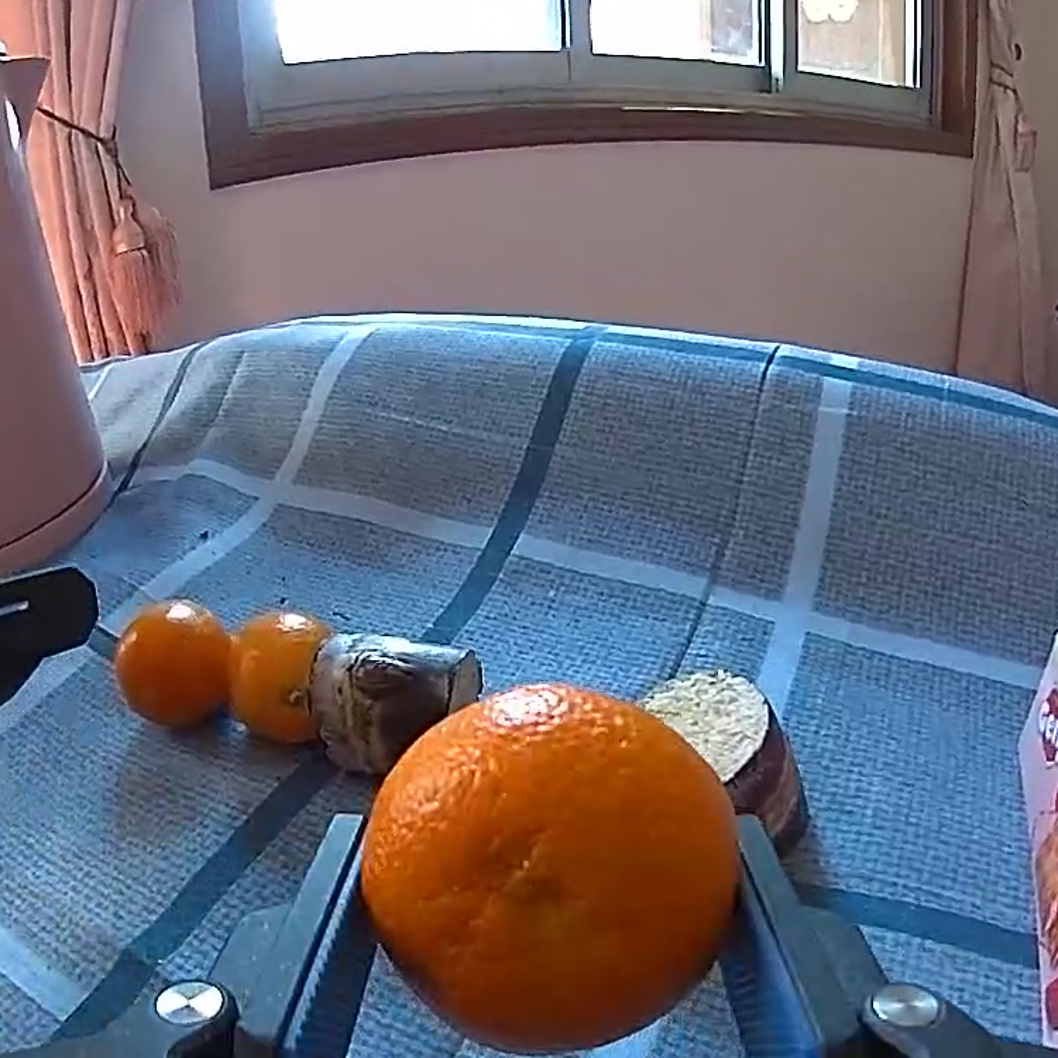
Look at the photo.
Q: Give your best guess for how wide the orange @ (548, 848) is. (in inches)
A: 1.7
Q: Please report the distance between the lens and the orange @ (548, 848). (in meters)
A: 0.090
